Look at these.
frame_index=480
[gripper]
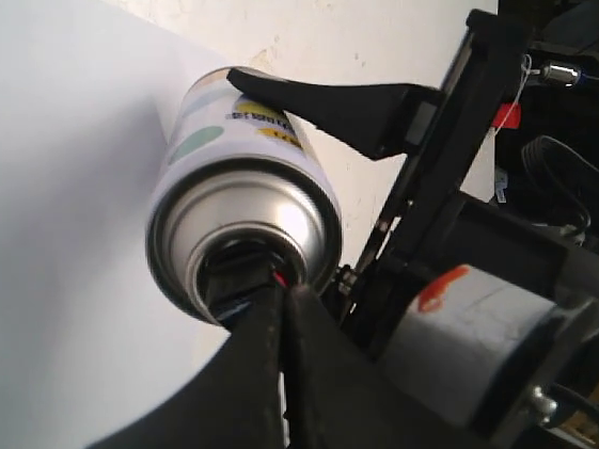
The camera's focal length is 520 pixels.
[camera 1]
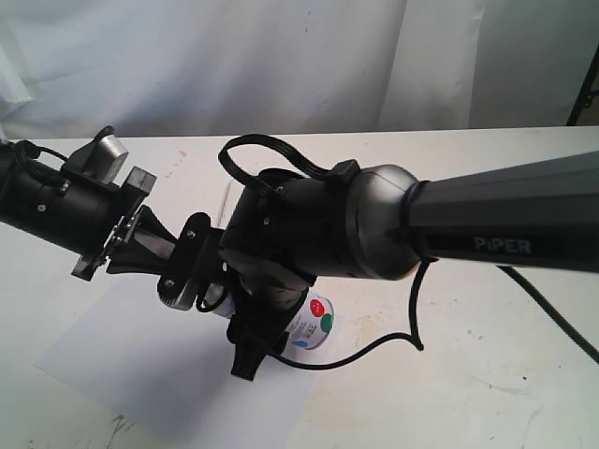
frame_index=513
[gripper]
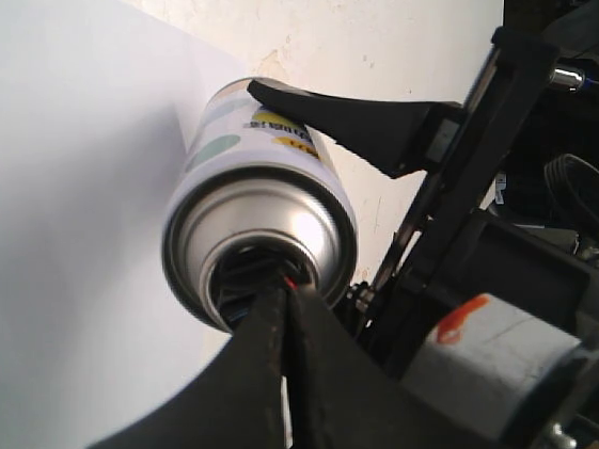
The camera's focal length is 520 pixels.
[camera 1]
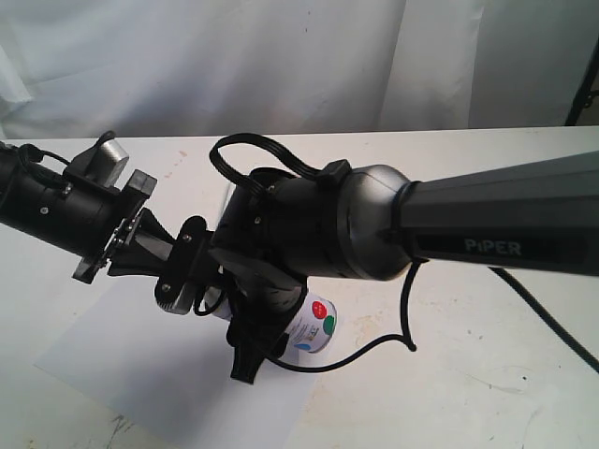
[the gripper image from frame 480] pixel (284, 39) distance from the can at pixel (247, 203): 23.3 centimetres.
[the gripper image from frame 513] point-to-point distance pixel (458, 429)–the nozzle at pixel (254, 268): 7.8 centimetres.
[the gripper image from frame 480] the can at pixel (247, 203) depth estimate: 13.7 centimetres.
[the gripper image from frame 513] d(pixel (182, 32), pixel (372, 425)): 23.9 centimetres.
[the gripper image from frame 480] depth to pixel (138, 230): 26.3 centimetres.
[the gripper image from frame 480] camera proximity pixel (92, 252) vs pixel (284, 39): Pixel (92, 252).
